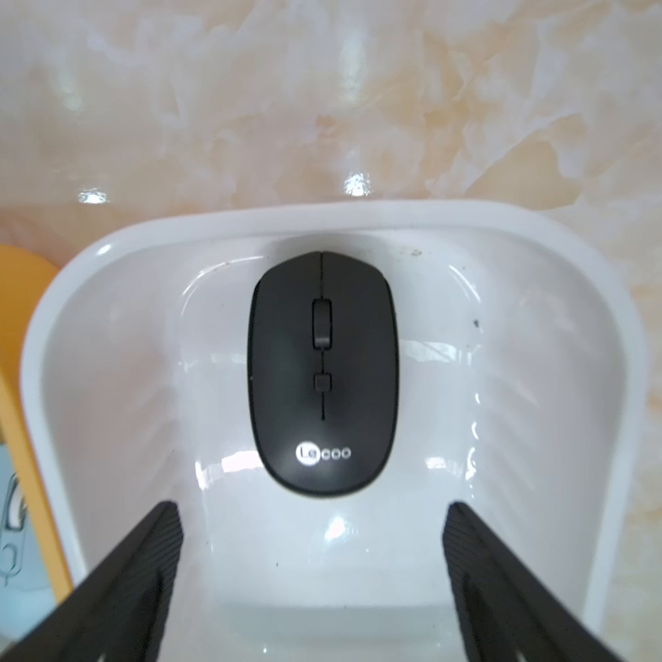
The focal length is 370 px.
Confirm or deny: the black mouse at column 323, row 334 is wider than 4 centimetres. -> Yes.
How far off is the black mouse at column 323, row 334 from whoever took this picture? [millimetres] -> About 129 millimetres.
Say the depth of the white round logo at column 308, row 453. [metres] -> About 0.138 metres.
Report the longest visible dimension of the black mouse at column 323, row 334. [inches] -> About 3.4 inches.
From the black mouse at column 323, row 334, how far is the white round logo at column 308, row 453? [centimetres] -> About 4.3 centimetres.
